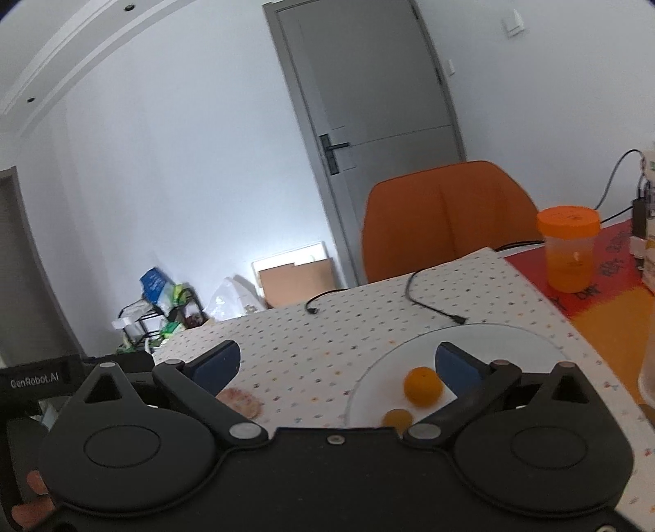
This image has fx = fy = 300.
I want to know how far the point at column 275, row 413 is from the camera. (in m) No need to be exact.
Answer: 0.3m
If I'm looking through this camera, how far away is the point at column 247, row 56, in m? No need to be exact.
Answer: 1.4m
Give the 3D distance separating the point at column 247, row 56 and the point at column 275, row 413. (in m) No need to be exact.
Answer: 1.9m
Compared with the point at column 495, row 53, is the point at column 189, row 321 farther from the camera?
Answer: Yes
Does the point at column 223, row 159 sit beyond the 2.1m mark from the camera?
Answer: No
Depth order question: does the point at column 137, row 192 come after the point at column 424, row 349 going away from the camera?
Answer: Yes
